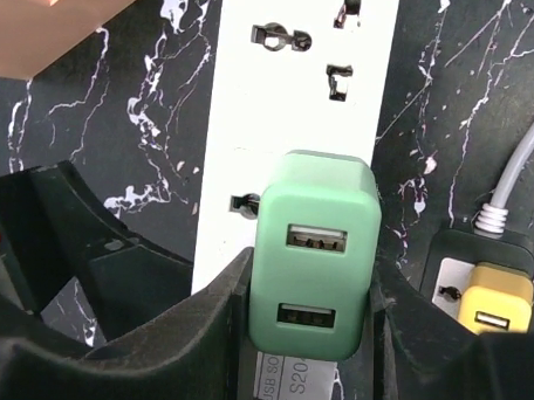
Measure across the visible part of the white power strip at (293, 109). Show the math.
Actual span ≈ 4.7 cm
Edges: (211, 100), (378, 120)
Apparent span = √((378 - 211)² + (120 - 100)²) = 168 px
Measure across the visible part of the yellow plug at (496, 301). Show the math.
Actual span ≈ 2.5 cm
Edges: (463, 294), (531, 309)
Apparent span = √((531 - 463)² + (309 - 294)²) = 70 px
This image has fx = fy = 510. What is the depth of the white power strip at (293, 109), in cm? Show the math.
Depth = focal length · actual span / apparent span = 510 · 4.7 / 168 = 14.3 cm
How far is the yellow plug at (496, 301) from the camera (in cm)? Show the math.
Depth = focal length · actual span / apparent span = 510 · 2.5 / 70 = 18.2 cm
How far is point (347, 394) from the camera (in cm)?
29.5
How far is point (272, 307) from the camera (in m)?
0.12
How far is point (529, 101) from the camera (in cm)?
24.9
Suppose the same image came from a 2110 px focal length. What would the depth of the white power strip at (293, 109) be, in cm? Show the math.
Depth = focal length · actual span / apparent span = 2110 · 4.7 / 168 = 59.0 cm
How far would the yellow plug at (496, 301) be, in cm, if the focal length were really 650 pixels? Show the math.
Depth = focal length · actual span / apparent span = 650 · 2.5 / 70 = 23.2 cm
